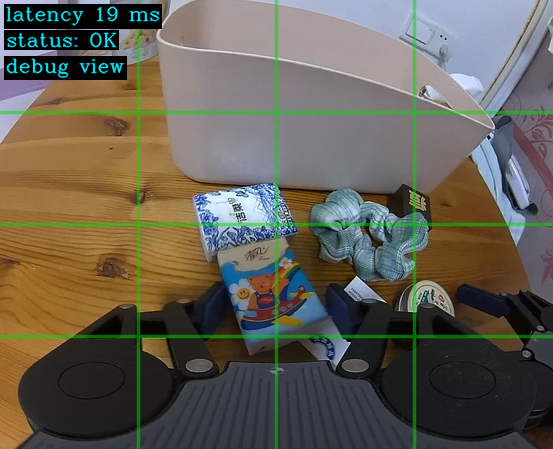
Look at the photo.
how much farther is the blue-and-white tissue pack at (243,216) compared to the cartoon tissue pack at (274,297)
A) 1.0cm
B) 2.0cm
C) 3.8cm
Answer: C)
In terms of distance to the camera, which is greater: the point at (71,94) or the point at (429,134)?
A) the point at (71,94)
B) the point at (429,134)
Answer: A)
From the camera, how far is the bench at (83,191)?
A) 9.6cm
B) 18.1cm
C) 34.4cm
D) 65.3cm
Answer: B)
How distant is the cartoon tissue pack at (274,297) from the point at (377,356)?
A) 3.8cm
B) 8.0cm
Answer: B)
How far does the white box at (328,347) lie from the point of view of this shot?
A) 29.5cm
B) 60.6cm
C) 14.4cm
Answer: C)
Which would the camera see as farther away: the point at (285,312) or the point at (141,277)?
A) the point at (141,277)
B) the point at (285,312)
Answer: A)
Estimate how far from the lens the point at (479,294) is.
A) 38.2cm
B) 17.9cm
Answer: B)
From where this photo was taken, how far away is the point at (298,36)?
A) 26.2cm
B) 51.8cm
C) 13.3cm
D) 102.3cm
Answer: A)
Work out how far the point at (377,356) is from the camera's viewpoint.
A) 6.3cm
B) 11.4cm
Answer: A)
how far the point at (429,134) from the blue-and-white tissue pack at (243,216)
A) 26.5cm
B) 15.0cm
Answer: B)
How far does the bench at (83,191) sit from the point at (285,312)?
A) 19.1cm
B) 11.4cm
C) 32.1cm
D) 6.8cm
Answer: A)
